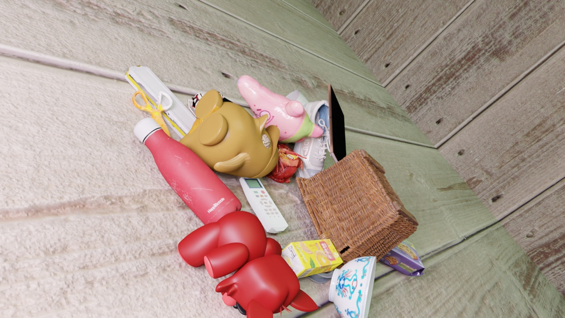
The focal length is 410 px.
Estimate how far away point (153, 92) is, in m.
0.851
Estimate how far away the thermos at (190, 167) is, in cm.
72.0
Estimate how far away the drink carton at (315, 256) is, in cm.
78.4
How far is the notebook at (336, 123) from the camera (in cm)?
104.7
